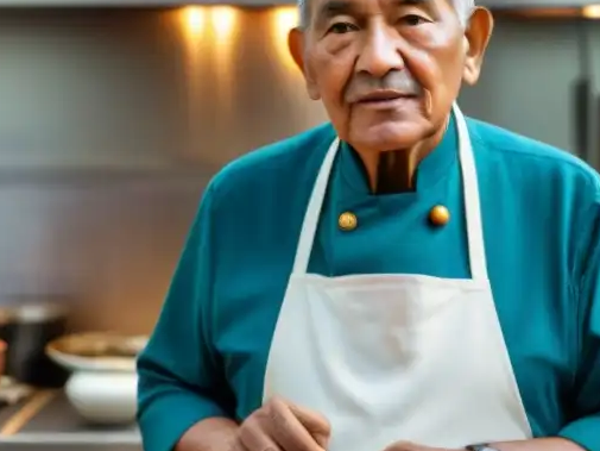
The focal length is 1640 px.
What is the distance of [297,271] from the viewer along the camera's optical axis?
204 centimetres

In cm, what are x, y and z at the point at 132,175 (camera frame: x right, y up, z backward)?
(-37, 11, -361)

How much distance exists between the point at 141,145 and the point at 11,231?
35 centimetres

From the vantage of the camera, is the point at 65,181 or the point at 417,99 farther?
the point at 65,181

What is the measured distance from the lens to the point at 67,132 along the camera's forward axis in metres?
3.61

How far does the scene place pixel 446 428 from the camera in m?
1.95

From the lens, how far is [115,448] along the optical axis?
2968mm

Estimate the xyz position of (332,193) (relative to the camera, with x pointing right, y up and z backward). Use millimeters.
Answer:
(40, 40, -2069)

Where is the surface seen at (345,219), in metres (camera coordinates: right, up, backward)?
(0.06, 0.01, -2.02)

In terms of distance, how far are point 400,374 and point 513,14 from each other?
167 cm

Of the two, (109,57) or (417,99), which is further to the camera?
(109,57)

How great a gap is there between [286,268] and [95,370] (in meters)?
1.09

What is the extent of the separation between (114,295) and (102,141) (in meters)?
0.34

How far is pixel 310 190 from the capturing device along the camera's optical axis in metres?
2.09

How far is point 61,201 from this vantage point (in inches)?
143

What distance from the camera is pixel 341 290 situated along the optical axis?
2.00 metres

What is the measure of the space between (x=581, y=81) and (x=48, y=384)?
1.33 m

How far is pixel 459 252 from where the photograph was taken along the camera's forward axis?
2.01 meters

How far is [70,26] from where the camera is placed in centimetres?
358

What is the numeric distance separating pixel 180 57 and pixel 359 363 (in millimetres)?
1697
